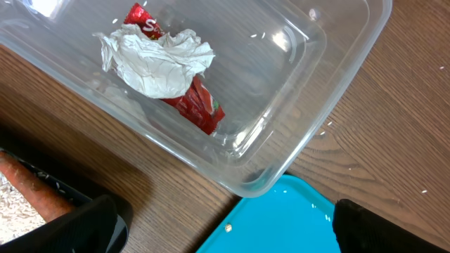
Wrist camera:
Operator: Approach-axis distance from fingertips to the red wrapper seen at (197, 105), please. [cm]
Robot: 14.3 centimetres
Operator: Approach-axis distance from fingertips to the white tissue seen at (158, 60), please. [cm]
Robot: 13.2 centimetres
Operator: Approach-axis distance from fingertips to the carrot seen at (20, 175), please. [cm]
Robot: 11.0 centimetres
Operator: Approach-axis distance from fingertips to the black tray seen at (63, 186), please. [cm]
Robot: 11.4 centimetres
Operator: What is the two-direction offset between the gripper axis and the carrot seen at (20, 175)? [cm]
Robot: Left by 20.5 centimetres, down by 7.0 centimetres
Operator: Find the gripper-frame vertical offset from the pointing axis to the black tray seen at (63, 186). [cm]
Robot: Down by 8.7 centimetres
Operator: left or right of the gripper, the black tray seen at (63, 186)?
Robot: Left
